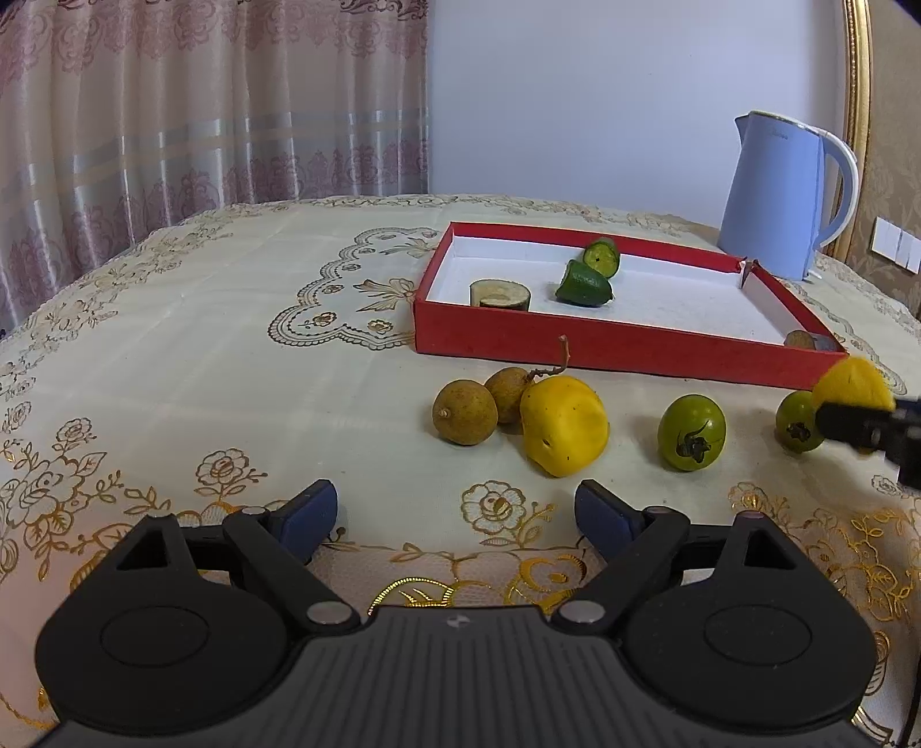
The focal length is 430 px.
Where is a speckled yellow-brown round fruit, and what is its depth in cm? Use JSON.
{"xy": [465, 416], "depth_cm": 17.8}
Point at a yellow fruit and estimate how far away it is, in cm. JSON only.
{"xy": [564, 419], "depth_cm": 17.1}
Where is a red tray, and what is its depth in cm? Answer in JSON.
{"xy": [734, 325], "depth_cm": 31.0}
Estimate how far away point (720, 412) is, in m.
0.171
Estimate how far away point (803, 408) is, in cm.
17.7
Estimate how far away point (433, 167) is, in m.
1.315
